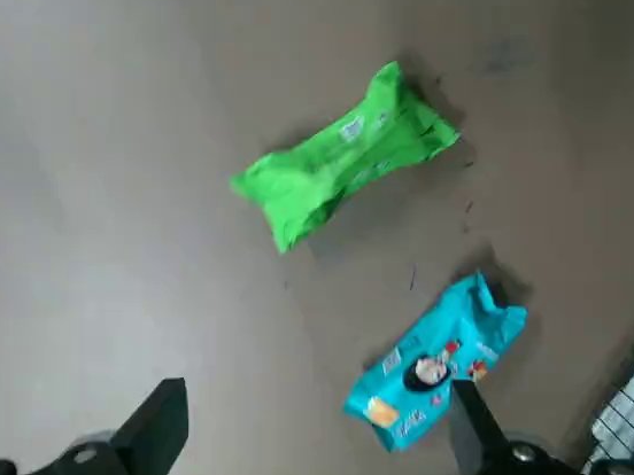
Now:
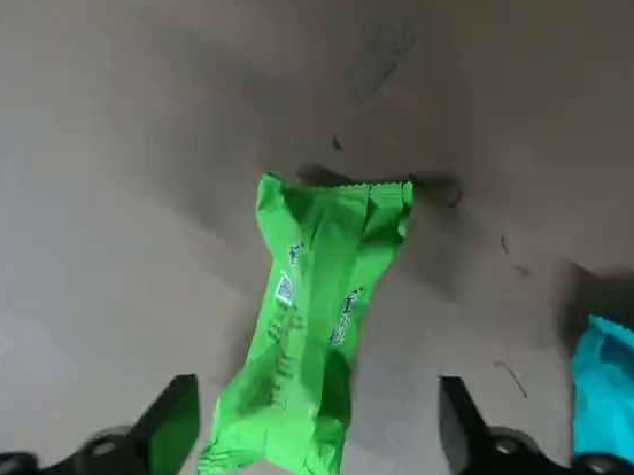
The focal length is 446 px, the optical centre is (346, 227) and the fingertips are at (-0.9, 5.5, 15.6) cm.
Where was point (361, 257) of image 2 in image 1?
[407, 148]
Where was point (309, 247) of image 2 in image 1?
[393, 120]
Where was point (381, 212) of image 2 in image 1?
[432, 136]
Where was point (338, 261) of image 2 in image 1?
[397, 141]
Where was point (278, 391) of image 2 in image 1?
[318, 172]
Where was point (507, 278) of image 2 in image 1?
[454, 225]
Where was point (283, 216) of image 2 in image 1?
[389, 92]
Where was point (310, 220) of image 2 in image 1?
[400, 108]
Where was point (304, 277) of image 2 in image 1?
[379, 132]
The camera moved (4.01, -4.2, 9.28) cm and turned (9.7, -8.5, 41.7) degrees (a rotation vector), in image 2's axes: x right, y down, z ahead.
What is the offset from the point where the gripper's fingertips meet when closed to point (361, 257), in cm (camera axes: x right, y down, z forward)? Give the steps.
In image 1: (407, 148)
Lens distortion: small
Without the rotation = (407, 148) rotated by (-9.7, 8.5, -41.7) degrees = (426, 174)
Disparity in y = 174 − 257 = -83 px
Pixels from centre = 174 − 227 = -53 px
Depth = (focal length × move down − pixels from centre × move ahead) ÷ disparity = (446 × (-4.2) − (-53) × 9.28) ÷ (-83) = (-1873.2 − (-491.84)) ÷ (-83) = -1381.36 ÷ (-83) = 16.6 cm
Right of the camera = (x − centre x) × depth ÷ focal length = (361 − 346) × 16.6 ÷ 446 = 0.6 cm
Down from the camera = (y − centre y) × depth ÷ focal length = (257 − 227) × 16.6 ÷ 446 = 1.1 cm
Offset = (right, down, depth) − fingertips = (0.6, 1.1, 16.6) − (-0.9, 5.5, 15.6) = (1.5, -4.4, 1.0) cm
Would the fingertips close on that exact spot? no
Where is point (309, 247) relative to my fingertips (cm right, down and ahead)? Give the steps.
In image 1: (393, 120)
Lens distortion: small
Without the rotation = (393, 120) rotated by (-9.7, 8.5, -41.7) degrees = (397, 163)
Disparity in x = 397 − 309 = 88 px
Pixels from centre = 397 − 346 = 51 px
Depth = (focal length × move right − pixels from centre × move ahead) ÷ disparity = (446 × 4.01 − 51 × 9.28) ÷ 88 = (1788.46 − 473.28) ÷ 88 = 1315.18 ÷ 88 = 14.9 cm
Right of the camera = (x − centre x) × depth ÷ focal length = (309 − 346) × 14.9 ÷ 446 = -1.2 cm
Down from the camera = (y − centre y) × depth ÷ focal length = (247 − 227) × 14.9 ÷ 446 = 0.7 cm
Offset = (right, down, depth) − fingertips = (-1.2, 0.7, 14.9) − (-0.9, 5.5, 15.6) = (-0.3, -4.8, -0.7) cm
Would the fingertips close on that exact spot? no
